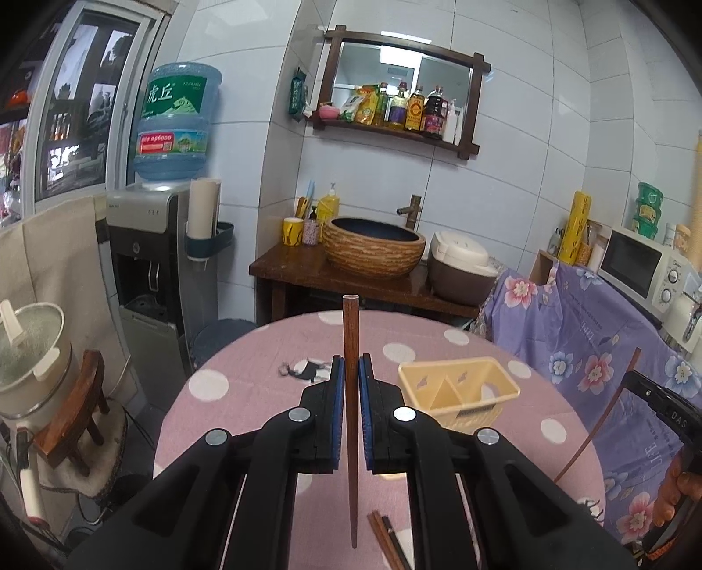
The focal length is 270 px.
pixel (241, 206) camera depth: 833 mm
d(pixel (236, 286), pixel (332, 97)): 944 mm
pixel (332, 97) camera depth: 995 mm
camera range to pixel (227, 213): 846 mm
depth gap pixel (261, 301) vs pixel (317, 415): 930 mm
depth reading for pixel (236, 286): 961 mm
